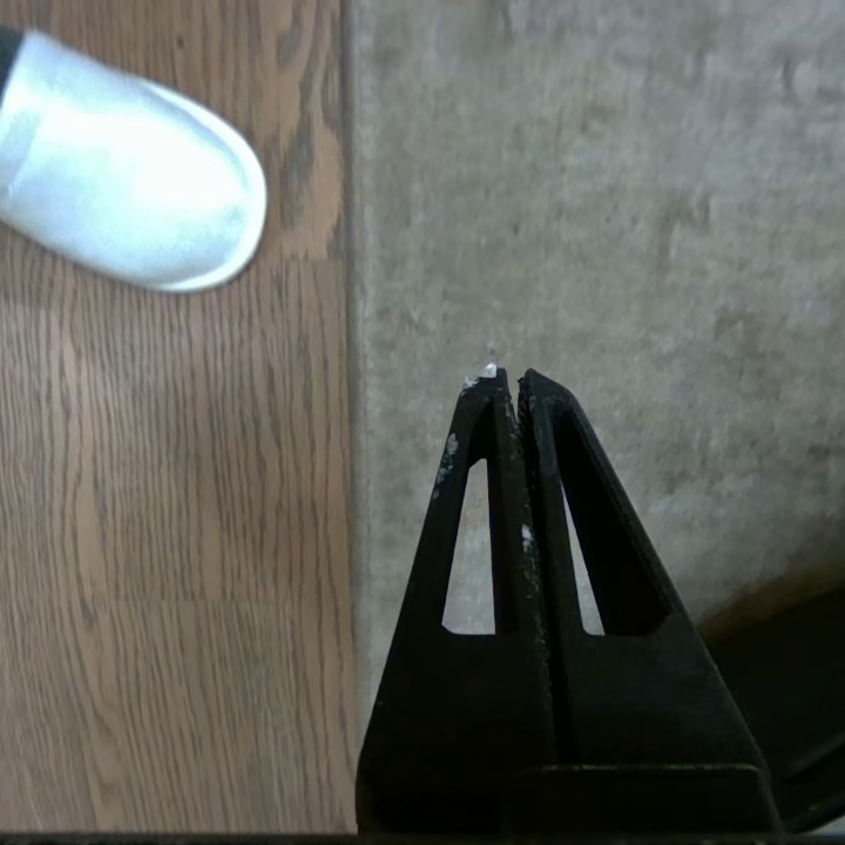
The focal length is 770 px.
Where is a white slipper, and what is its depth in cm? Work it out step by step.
Pixel: (112, 171)
Edges: (40, 244), (121, 71)
Size in the image = sqrt((121 - 40)**2 + (244 - 71)**2) = 191 px
Real size ~ 10.5 cm
Depth = focal length * real size / size in the image = 770 * 10.5 / 191 = 42.3 cm
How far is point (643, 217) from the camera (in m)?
0.451
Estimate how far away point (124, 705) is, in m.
0.549
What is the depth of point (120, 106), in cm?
40.0
